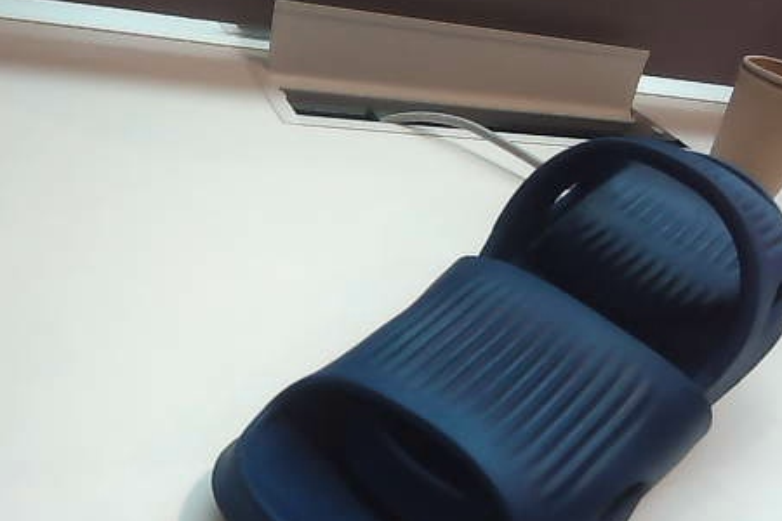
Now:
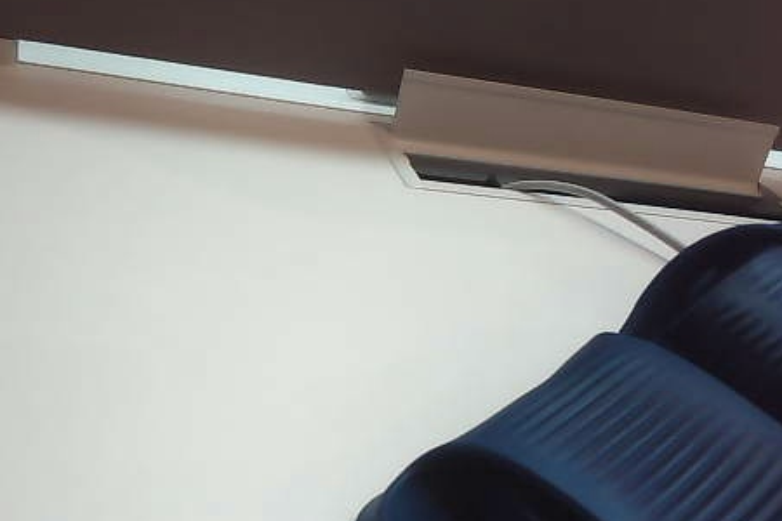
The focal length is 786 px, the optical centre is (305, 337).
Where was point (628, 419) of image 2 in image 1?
[483, 339]
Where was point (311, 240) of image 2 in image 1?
[181, 181]
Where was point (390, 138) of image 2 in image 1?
[267, 73]
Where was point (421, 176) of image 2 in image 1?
[298, 111]
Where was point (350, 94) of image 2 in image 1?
[224, 28]
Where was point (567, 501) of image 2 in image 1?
[422, 424]
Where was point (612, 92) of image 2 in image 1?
[487, 21]
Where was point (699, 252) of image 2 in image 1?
[556, 169]
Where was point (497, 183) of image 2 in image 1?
[375, 116]
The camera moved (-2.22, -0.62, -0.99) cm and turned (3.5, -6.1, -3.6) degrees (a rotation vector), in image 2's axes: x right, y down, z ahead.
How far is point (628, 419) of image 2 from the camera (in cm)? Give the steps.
Same point in image 1: (483, 339)
Lens distortion: small
Without the rotation = (483, 339) rotated by (-3.5, 6.1, 3.6) degrees = (572, 402)
Disparity in x = 572 - 628 = -56 px
Pixels from centre = 572 - 305 = 267 px
Depth = (focal length * move right - pixels from centre * move ahead) / disparity = (786 * (-2.22) - 267 * (-0.99)) / (-56) = (-1744.92 - (-264.33)) / (-56) = -1480.59 / (-56) = 26.4 cm
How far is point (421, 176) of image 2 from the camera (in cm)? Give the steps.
Same point in image 1: (298, 111)
Lens distortion: small
Without the rotation = (298, 111) rotated by (-3.5, 6.1, 3.6) degrees = (394, 164)
Disparity in x = 394 - 421 = -27 px
Pixels from centre = 394 - 305 = 89 px
Depth = (focal length * move right - pixels from centre * move ahead) / disparity = (786 * (-2.22) - 89 * (-0.99)) / (-27) = (-1744.92 - (-88.11)) / (-27) = -1656.81 / (-27) = 61.4 cm
